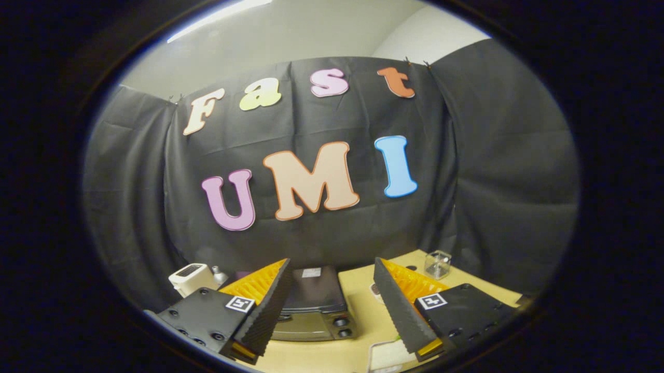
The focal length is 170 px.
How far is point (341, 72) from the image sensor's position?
0.702m

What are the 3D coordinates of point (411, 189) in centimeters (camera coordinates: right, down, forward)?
(36.3, -2.2, 76.0)

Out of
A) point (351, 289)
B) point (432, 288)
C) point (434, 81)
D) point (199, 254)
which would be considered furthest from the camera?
point (434, 81)

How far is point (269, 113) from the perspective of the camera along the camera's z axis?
67.7cm

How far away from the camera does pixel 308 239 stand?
28.11 inches

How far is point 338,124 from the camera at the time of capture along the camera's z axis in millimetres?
708

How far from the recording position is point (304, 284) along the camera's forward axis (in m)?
0.368

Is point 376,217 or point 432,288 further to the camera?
point 376,217

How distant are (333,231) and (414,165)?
52.6 cm

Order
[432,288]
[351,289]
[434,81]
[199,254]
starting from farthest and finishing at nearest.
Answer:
[434,81] → [199,254] → [351,289] → [432,288]

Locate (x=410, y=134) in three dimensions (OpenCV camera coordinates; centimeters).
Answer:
(37.5, -34.2, 75.4)

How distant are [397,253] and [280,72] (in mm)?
1289

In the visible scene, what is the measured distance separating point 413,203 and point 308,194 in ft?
1.636

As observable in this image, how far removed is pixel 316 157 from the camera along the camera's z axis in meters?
0.697

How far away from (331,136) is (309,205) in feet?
1.162

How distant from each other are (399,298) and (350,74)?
3.393 ft

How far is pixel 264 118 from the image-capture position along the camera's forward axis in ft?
2.218

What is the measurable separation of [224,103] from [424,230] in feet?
4.395

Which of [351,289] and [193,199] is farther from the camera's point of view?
[193,199]

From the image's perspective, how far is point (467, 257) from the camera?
72.7 centimetres

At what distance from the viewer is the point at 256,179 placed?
2.221ft

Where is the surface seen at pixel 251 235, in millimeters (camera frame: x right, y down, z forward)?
(-384, 220, 685)
